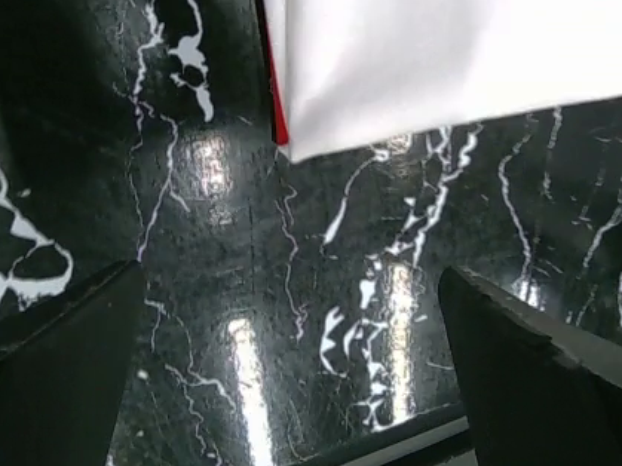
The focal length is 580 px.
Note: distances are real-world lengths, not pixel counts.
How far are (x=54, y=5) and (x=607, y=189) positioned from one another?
0.241 meters

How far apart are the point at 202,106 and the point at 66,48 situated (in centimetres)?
4.2

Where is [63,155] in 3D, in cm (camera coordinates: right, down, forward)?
(-7.3, -2.3, 16.7)

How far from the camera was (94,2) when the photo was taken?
0.495ft

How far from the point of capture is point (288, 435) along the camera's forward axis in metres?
0.263

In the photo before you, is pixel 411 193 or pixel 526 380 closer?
pixel 526 380

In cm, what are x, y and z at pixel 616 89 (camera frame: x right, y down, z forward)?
(11.1, -5.2, 20.8)

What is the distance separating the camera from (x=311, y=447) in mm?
273

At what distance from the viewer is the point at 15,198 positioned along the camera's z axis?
0.549 feet

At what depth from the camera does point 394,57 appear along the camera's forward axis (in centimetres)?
17.2

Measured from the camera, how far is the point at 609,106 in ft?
0.796

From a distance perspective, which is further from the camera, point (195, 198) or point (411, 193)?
point (411, 193)

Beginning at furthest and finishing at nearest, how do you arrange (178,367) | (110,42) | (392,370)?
(392,370), (178,367), (110,42)

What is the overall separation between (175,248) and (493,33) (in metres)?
0.123

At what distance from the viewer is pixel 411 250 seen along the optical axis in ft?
0.782

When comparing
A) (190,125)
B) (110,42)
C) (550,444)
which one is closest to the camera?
(550,444)

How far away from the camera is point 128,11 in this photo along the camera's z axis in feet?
0.508

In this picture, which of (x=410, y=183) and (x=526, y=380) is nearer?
(x=526, y=380)

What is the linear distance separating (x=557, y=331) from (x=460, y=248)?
0.150 metres

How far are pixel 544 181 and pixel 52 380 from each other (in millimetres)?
215

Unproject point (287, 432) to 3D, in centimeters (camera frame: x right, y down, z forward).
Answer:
(-1.1, 8.9, 26.3)

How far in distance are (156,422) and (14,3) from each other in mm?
160

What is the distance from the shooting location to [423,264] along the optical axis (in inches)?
9.65
